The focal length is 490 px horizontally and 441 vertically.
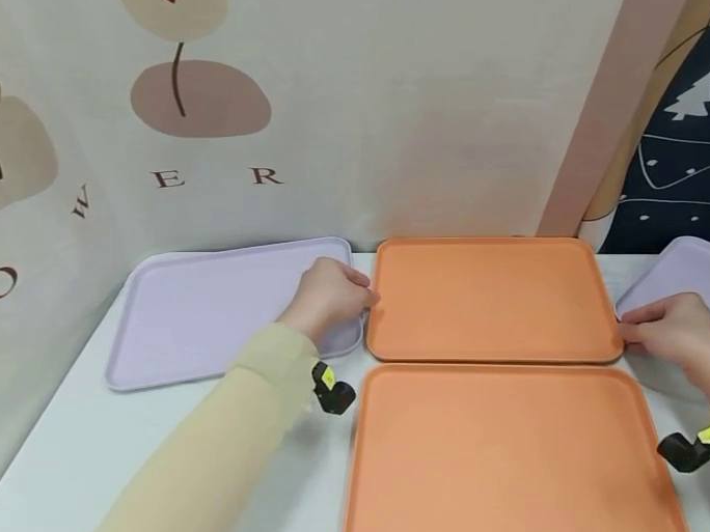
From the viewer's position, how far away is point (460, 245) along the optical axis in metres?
0.681

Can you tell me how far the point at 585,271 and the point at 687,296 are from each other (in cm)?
15.7

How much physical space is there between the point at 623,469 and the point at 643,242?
0.371 meters

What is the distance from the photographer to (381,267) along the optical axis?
680 millimetres

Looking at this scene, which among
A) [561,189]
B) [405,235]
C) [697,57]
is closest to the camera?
[697,57]

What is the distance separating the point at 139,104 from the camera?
1.792ft

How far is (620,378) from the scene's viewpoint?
0.517m

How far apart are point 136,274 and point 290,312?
13.30 inches

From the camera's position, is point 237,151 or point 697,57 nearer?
point 697,57

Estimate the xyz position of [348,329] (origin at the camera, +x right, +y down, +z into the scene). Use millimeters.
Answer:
(-6, 86, 614)

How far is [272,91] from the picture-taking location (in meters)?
0.526

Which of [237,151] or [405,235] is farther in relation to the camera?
[405,235]

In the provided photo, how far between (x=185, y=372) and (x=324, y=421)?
0.774ft

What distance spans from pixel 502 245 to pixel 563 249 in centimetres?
8.5

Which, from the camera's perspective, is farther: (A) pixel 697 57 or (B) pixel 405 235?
(B) pixel 405 235

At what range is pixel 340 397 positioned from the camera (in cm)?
48.3

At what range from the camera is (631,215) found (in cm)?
63.7

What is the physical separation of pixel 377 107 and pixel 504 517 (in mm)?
464

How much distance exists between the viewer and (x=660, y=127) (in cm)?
52.3

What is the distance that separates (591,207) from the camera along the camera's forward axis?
1.952 ft

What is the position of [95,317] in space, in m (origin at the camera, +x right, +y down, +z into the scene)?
(-0.331, 0.071, 0.681)

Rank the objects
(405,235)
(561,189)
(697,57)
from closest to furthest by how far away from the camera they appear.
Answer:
(697,57) → (561,189) → (405,235)

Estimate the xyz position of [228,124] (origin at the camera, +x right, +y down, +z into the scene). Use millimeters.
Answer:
(-142, -180, 566)
